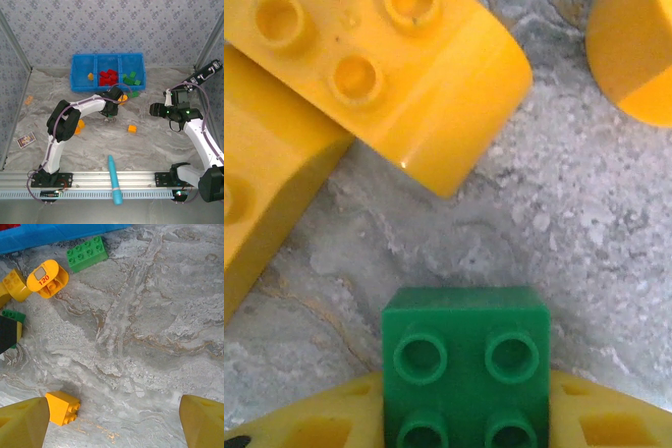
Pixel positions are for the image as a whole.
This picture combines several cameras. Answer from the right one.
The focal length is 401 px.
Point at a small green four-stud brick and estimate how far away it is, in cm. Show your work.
Location: (465, 376)
Edges: (384, 388), (550, 388)
Apparent size = 550 - 384 = 166 px
Actual size ~ 3.0 cm
Distance from the camera = focal length * actual size / apparent size = 401 * 3.0 / 166 = 7.2 cm
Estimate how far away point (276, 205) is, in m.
0.076
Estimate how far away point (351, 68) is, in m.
0.069
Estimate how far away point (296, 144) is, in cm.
7.5
